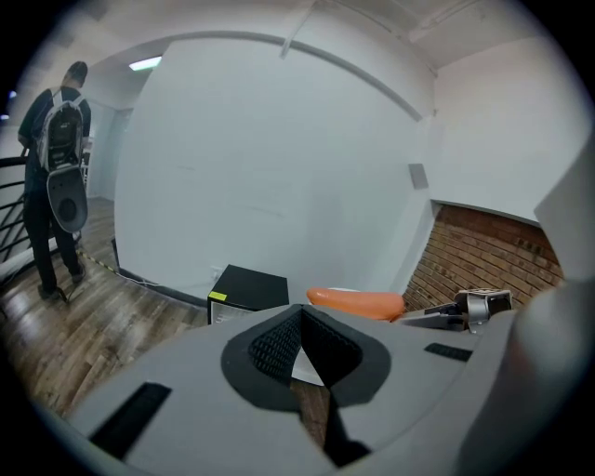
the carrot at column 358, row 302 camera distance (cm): 21.7
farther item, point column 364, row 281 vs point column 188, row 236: point column 364, row 281
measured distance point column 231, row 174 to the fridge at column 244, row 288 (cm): 66.8
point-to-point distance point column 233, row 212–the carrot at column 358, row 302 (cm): 82.0
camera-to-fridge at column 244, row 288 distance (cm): 72.5
